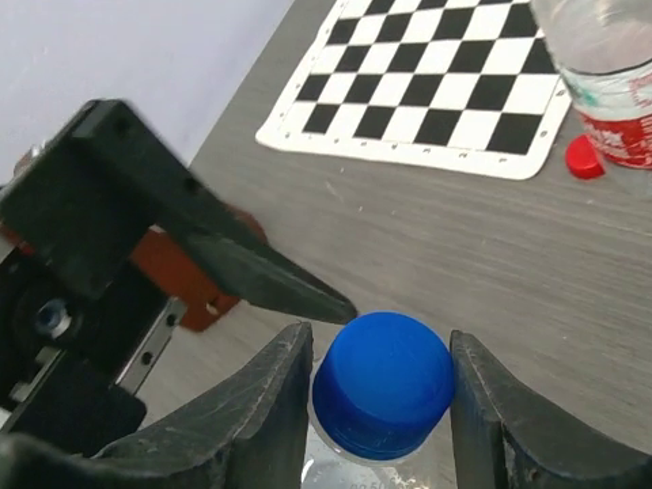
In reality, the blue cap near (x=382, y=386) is 28 millimeters wide.
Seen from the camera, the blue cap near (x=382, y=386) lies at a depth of 125 millimeters.
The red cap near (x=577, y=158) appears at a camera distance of 399 millimeters.
